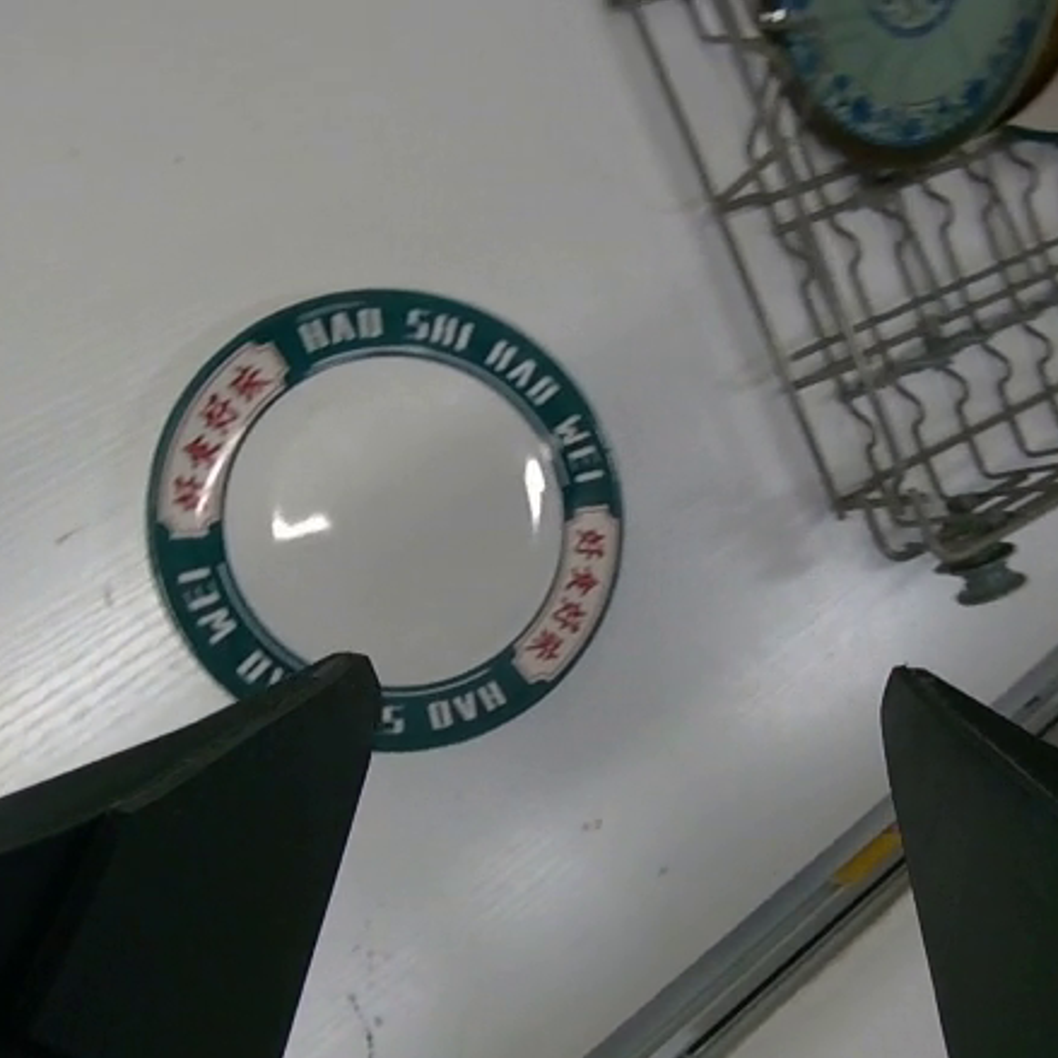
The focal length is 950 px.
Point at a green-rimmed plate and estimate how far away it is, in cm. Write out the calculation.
Position in the image: (381, 516)
Edges: (162, 429), (610, 596)
Size in pixels = sqrt((610 - 162)**2 + (596 - 429)**2) = 478 px
Real size ~ 17.8 cm
Distance = focal length * real size / size in pixels = 950 * 17.8 / 478 = 35.4 cm
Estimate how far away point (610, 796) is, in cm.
41.5
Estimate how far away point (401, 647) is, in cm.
37.4
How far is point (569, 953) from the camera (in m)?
0.409
